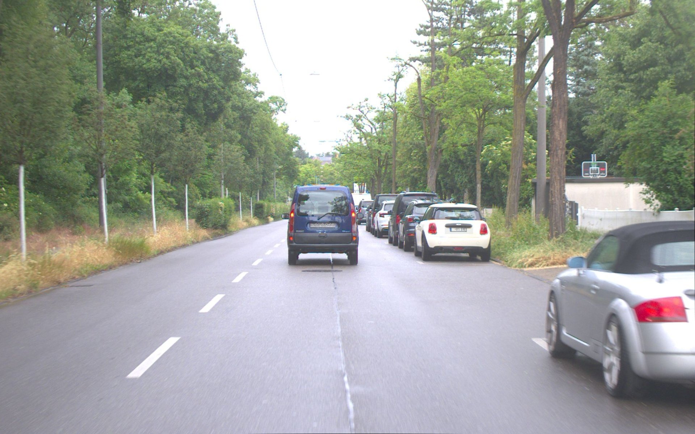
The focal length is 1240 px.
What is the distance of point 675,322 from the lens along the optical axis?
8841 millimetres

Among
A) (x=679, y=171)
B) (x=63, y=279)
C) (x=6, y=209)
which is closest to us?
(x=63, y=279)

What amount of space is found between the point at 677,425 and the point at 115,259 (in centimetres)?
2204

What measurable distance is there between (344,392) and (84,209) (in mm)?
49148

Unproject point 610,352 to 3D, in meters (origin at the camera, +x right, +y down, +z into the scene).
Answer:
(2.12, 1.11, 9.91)

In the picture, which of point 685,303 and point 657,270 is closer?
point 685,303

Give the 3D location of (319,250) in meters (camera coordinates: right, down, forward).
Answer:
(-0.58, 0.85, 27.70)

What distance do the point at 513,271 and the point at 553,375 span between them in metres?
16.1

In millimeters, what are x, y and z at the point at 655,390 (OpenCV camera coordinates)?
(2277, 1298, 9093)

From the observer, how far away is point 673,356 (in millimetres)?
8785

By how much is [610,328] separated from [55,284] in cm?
1452

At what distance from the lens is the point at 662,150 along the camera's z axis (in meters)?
32.9

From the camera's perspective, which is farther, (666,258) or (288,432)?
(666,258)

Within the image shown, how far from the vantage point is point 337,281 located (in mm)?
22287

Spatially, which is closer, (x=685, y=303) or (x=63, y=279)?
(x=685, y=303)

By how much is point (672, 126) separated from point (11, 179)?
2434cm

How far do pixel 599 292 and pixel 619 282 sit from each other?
45 cm

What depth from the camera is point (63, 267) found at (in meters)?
23.6

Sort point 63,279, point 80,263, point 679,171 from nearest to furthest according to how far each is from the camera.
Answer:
point 63,279 → point 80,263 → point 679,171

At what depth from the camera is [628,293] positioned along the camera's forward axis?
31.6 feet

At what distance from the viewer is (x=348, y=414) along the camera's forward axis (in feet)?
28.4

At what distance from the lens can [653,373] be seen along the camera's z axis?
8894 mm

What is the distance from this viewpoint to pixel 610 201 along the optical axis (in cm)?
4591
